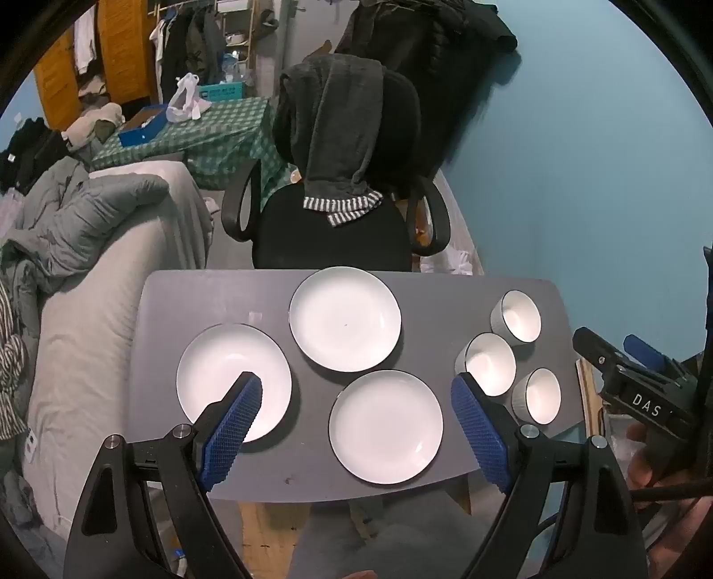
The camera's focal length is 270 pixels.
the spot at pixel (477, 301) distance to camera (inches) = 18.4
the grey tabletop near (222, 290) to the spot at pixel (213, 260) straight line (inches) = 34.7
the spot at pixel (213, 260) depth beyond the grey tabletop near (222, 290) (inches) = 29.2
